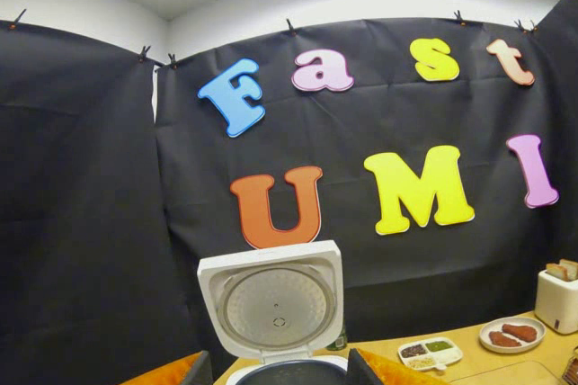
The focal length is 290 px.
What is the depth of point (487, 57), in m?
0.678
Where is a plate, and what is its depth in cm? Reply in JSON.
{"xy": [493, 326], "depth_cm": 60.6}
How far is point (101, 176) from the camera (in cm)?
73.2
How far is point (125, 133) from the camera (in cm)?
81.6
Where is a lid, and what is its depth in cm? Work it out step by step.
Pixel: (270, 287)
Edges: (208, 313), (341, 295)
Apparent size = sqrt((341 - 208)^2 + (313 - 295)^2) = 134 px
Actual size: about 22.3 cm
Distance from the camera = focal length * actual size / apparent size = 290 * 22.3 / 134 = 48.3 cm
